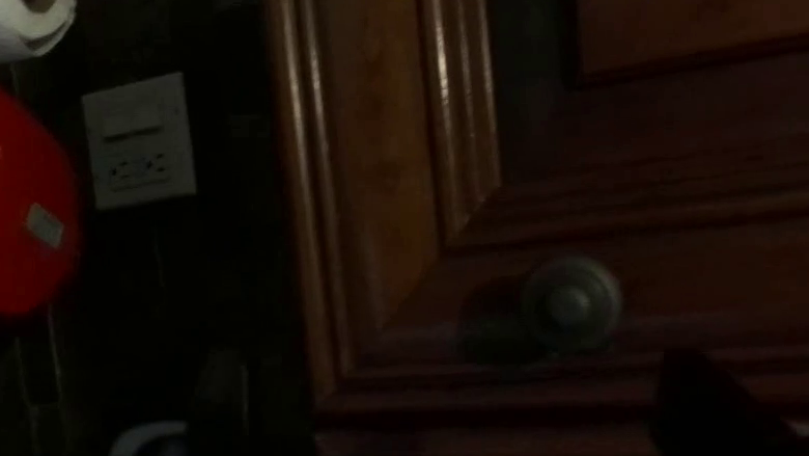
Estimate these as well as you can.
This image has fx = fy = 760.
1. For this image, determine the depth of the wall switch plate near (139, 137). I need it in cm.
~72.7 cm.
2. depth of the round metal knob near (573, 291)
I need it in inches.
~8.3 in.
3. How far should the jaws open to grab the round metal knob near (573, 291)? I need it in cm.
~2.6 cm.
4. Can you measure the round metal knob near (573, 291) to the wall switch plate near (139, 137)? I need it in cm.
~58.6 cm.
